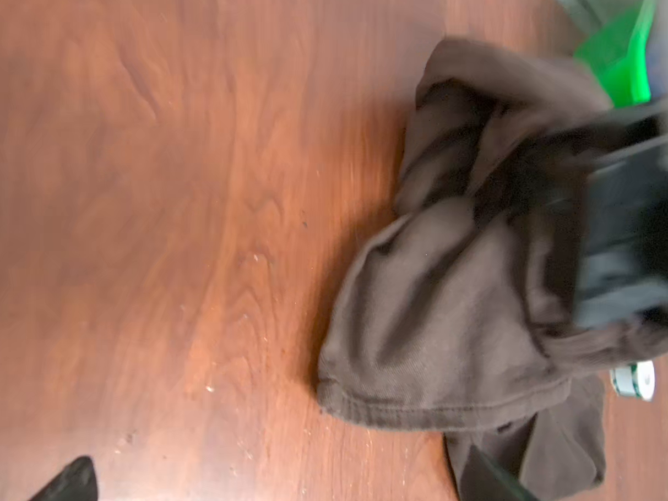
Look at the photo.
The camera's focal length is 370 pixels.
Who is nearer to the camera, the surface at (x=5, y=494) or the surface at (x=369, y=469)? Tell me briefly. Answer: The closer one is the surface at (x=5, y=494).
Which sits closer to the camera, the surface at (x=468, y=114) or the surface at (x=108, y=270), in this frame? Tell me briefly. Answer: The surface at (x=108, y=270) sits closer.
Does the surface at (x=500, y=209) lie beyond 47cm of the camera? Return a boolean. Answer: false
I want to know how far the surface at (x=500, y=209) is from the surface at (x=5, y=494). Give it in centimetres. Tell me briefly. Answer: I get 30.0cm.
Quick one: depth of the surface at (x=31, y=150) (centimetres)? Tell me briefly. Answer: Roughly 15.0cm from the viewpoint.
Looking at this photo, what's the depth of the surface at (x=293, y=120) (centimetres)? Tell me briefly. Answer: Maybe 24.5cm.
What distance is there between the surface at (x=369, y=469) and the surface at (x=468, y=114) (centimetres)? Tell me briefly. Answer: That's roughly 24.3cm.
